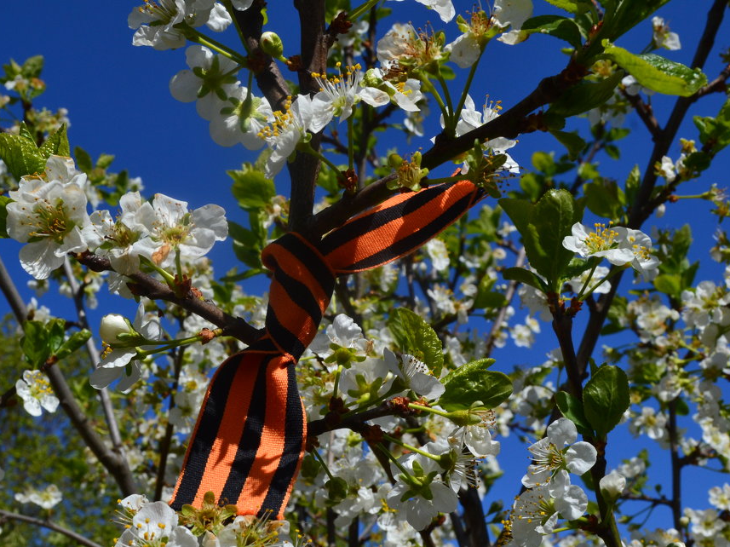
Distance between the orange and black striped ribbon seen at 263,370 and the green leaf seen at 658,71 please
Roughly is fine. ~0.14 metres
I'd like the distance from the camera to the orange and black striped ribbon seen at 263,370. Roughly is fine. ~0.29 metres
